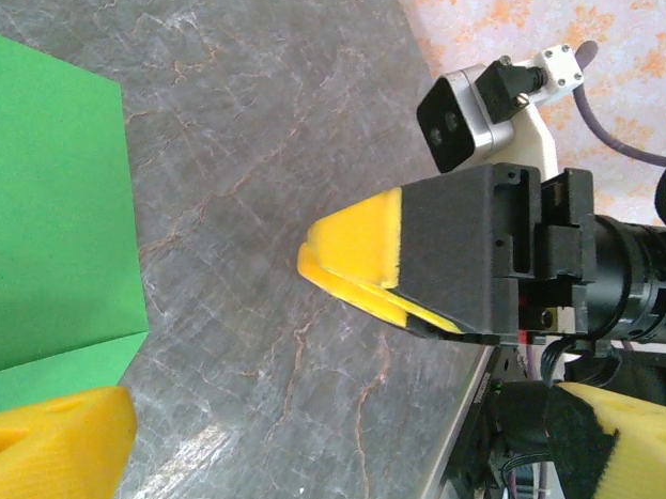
How far into the scene is the spot at pixel (136, 267), counting from the camera? Round it.
18 centimeters.
Of the spot at pixel (169, 468) and the spot at pixel (322, 74), which one is farther from the camera?
The spot at pixel (322, 74).
How far away does the spot at pixel (481, 391) sit from the point where this was shot? Round it.
39 centimeters.
Check if the spot at pixel (276, 439) is closer to camera than the spot at pixel (407, 126).
Yes.
How far is the spot at pixel (646, 455) from me, looking through this camera? Round it.
6 centimeters.
What's the 3D distance the spot at pixel (276, 439) to the spot at pixel (136, 267)? Round it.
11 centimeters.
Tell me the distance between the spot at pixel (322, 74) and the spot at pixel (407, 126). Round it.
13 centimeters.
